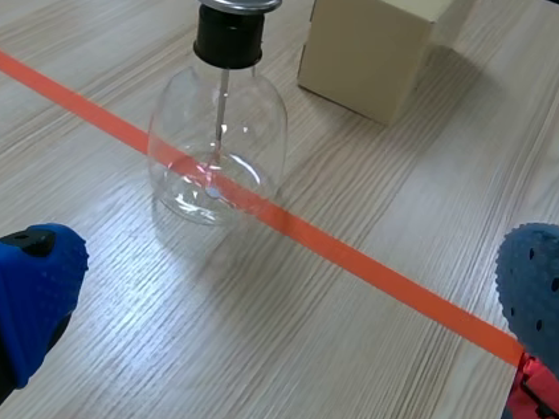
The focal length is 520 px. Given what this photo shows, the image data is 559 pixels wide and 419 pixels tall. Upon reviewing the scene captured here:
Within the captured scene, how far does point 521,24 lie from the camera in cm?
62.9

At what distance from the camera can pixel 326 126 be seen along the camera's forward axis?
456mm

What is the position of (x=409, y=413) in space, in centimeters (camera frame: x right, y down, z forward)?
(7.4, 11.6, 29.6)

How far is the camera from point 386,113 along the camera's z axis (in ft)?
1.510

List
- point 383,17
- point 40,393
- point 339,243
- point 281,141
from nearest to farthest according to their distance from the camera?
point 40,393, point 281,141, point 339,243, point 383,17

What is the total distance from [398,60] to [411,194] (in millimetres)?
108

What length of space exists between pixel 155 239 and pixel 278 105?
12.1cm

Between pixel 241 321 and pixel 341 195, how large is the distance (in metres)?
0.135

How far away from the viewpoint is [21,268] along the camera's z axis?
86 mm

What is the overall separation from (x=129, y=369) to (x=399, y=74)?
0.306m

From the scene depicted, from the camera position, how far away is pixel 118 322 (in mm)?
304

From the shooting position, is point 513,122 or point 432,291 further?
point 513,122

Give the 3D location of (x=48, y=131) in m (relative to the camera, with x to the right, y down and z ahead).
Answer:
(-0.182, -0.061, 0.402)

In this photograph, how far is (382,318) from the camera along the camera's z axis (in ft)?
1.097

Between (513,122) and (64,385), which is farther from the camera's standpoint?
(513,122)

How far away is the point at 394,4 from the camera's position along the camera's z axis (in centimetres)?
40.2

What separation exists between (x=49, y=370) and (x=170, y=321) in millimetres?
72

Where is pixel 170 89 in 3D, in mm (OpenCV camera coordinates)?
(-68, -74, 321)

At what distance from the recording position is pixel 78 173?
378 millimetres

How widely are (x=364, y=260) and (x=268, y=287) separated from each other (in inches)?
2.86

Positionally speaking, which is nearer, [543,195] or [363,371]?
[363,371]

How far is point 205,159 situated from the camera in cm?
32.3

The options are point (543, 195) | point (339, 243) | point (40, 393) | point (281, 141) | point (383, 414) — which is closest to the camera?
point (40, 393)
